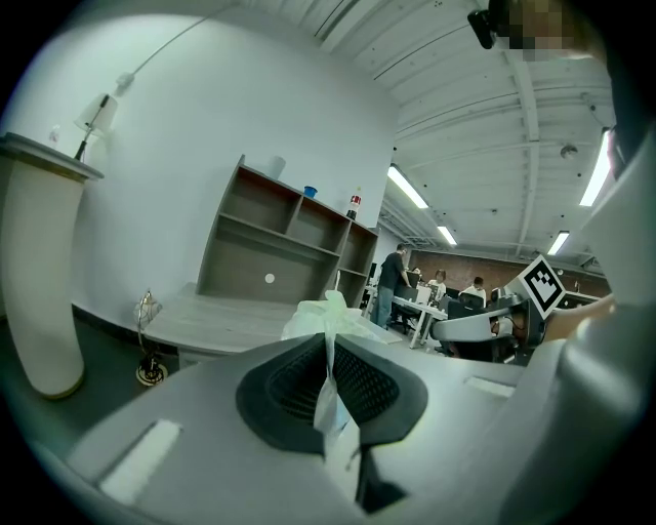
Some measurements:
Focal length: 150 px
distance from the thin wrapper at <328, 378> to point <273, 260> in cm?
The distance separating the thin wrapper at <328, 378> and point <273, 260> is roughly 74.1 cm.

How far off is point <279, 287> from whoever took this picture in cm?
Point <279, 287> appears at a camera distance of 81.4 cm.

Estimate the camera's range to the thin wrapper at <328, 378>. (Unit: cm)
The distance from the camera to the thin wrapper at <328, 378> is 9.8 cm.

From the camera's point of view, is point <393, 184> or point <353, 339> farther away?
Seen from the camera, of point <353, 339> and point <393, 184> the further one is point <393, 184>.

What's the distance from my viewpoint to point <247, 345> in cm?
Looking through the camera, point <247, 345> is about 36.2 cm away.

What's the distance from my viewpoint to point <322, 273> in cm?
Point <322, 273> lies at roughly 92.9 cm from the camera.

